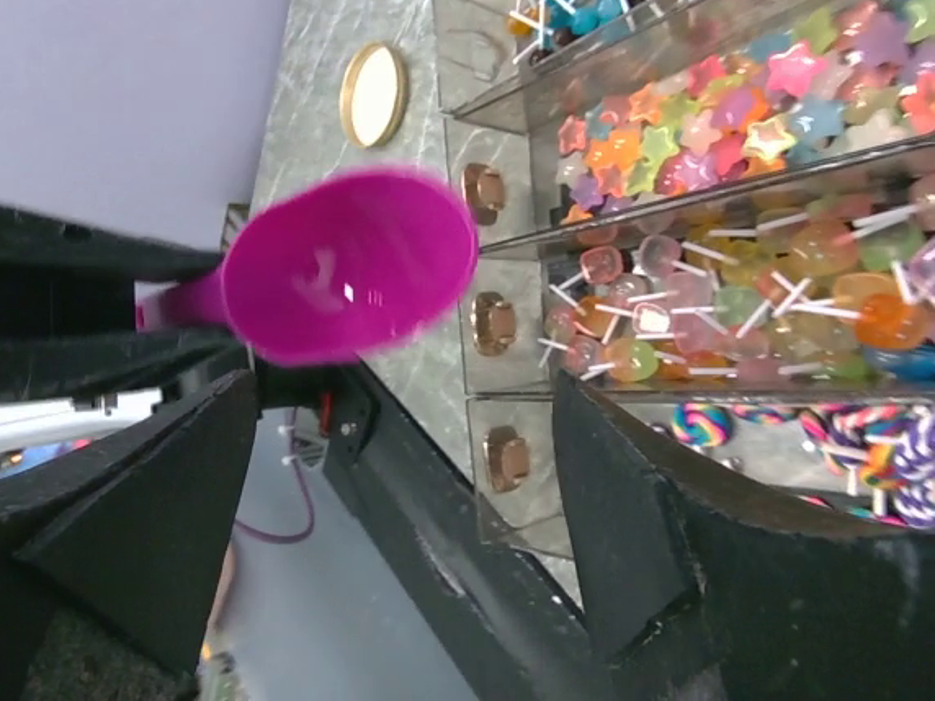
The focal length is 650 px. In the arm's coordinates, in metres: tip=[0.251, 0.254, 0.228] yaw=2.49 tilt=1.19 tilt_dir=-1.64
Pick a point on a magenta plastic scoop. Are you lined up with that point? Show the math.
Magenta plastic scoop: at (358, 260)
Where the gripper would land, going straight down: (801, 353)
Error right in the image ~ -0.075 m
Error up in the image ~ 0.036 m
Image right, in the arm's axes = (cos(yaw), sin(yaw)) = (cos(2.49), sin(2.49)) = (-0.795, 0.606)
Image up, in the arm's axes = (-sin(yaw), cos(yaw)) = (-0.606, -0.795)
Move = error right * image right + error up * image up = -0.075 * (-0.795, 0.606) + 0.036 * (-0.606, -0.795) = (0.038, -0.074) m
New position = tip + move = (0.251, 0.254) + (0.038, -0.074) = (0.289, 0.180) m
Length of the move = sqrt(0.038**2 + (-0.074)**2) = 0.083 m
Lined up (within 0.02 m)? 0.083 >= 0.02, so no
